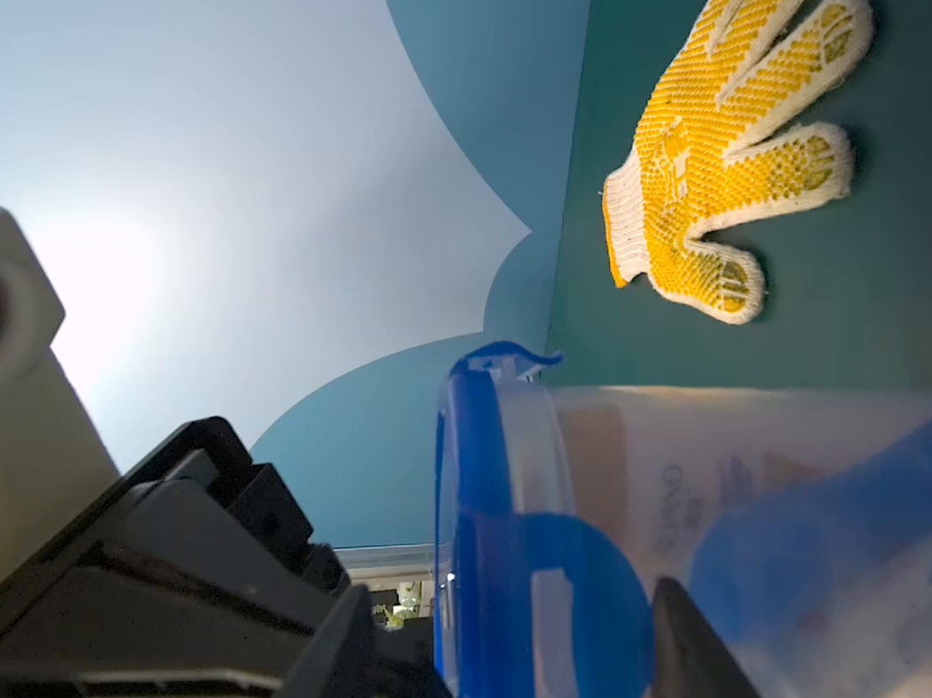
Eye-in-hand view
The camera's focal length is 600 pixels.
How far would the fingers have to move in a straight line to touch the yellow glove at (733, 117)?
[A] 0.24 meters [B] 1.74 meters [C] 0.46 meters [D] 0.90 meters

[A]

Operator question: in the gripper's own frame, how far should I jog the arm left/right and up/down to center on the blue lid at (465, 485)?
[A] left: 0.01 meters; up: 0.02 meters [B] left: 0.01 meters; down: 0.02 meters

[A]

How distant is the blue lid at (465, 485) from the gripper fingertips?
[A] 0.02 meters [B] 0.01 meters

[A]

